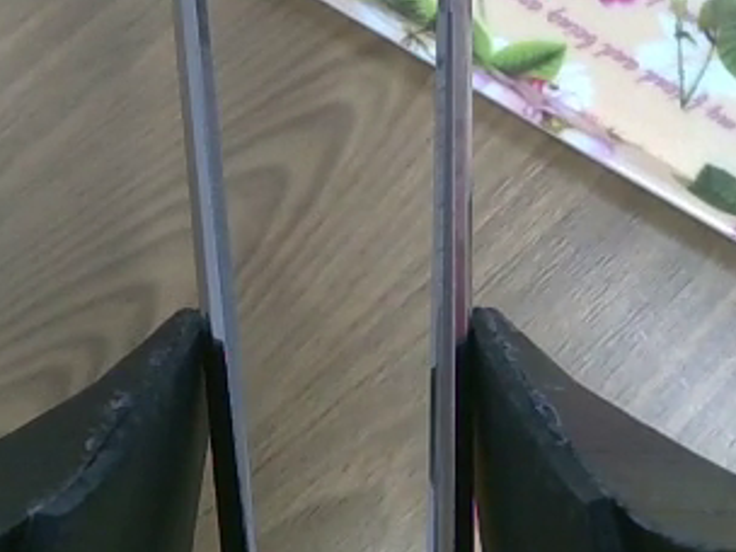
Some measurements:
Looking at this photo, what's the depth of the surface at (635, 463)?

9 cm

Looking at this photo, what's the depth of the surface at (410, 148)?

22 cm

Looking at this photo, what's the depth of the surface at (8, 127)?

21 cm

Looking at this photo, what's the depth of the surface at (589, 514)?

8 cm

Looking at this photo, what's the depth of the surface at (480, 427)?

13 cm

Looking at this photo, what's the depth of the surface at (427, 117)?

22 cm

